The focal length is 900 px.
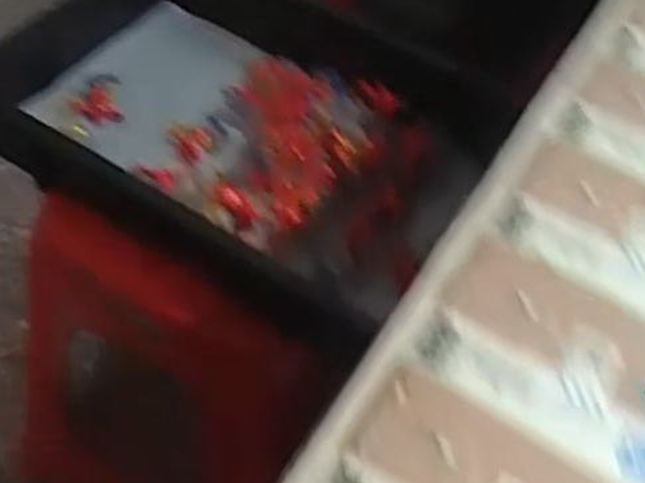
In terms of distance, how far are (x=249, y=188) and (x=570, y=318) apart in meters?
0.394

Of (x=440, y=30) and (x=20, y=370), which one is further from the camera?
(x=20, y=370)

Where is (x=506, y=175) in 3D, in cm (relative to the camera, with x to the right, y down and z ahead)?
(10.5, -3.8, 51.9)

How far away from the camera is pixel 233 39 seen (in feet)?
3.073

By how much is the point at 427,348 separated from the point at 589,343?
0.082 m

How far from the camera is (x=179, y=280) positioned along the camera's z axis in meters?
0.730

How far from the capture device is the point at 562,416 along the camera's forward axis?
431 millimetres

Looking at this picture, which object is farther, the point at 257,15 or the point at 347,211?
the point at 257,15

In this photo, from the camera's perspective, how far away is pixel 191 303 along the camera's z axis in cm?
73.6

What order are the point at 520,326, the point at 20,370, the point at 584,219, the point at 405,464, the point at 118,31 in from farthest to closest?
the point at 20,370, the point at 118,31, the point at 584,219, the point at 520,326, the point at 405,464

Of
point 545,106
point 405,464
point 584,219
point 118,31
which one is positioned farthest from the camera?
point 118,31

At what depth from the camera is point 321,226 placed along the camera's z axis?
30.30 inches

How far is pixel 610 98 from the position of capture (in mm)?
580

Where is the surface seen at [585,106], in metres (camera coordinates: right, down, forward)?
(0.165, -0.086, 0.571)

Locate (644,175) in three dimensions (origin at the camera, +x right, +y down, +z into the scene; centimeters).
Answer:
(18.8, -3.9, 53.6)

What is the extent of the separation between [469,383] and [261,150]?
434mm

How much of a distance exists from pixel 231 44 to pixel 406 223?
30.7cm

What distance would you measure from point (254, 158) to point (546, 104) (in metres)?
0.319

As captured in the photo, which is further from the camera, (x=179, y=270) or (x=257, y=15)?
(x=257, y=15)

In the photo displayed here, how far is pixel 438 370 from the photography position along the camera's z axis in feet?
1.432

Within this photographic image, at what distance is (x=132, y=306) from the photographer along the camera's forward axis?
0.777 m

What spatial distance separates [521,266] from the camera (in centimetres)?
48.1

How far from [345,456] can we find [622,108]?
30.8cm
